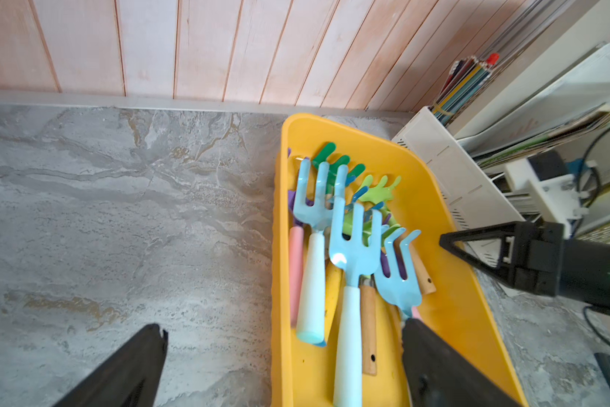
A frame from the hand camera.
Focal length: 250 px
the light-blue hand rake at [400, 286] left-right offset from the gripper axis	137 millimeters right.
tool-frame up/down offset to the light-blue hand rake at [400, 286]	136 millimeters down.
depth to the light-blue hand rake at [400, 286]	288 millimeters.
